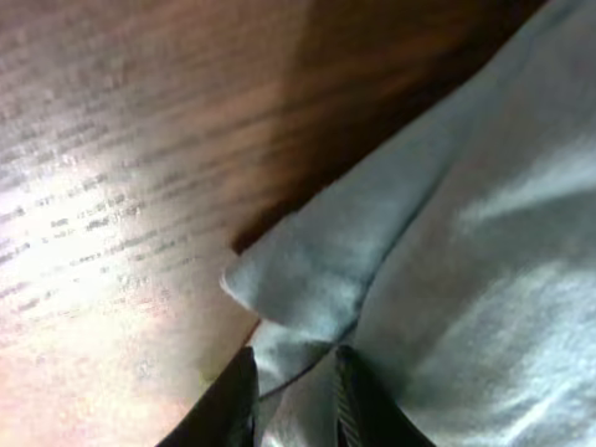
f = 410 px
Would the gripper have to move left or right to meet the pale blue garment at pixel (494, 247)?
right

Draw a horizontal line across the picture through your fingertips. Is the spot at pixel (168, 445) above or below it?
below

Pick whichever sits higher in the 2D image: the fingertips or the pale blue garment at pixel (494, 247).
the pale blue garment at pixel (494, 247)

